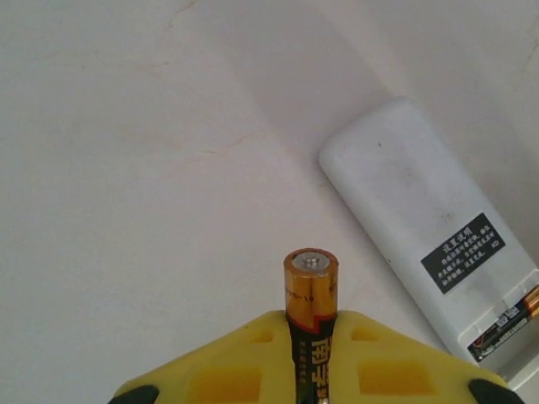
> If the white rectangular plastic remote control were knocked straight sideways toward the closer of the photo's left and right edges, which edge would it head for, right or left?
right
> If a sideways scanning beam hits the white rectangular plastic remote control after the slim black-and-copper cylindrical battery @ (309, 267), is it travelling toward the right or left?
right
> Suppose a cable pulls the white rectangular plastic remote control and the slim black-and-copper cylindrical battery @ (309, 267) toward the lens at the same speed. Does the white rectangular plastic remote control arrive first?
no
> Under the convention that brightness falls off with distance from the lens in a depth image, which object shows up more brightly, the slim black-and-copper cylindrical battery @ (309, 267) or the white rectangular plastic remote control?
the slim black-and-copper cylindrical battery
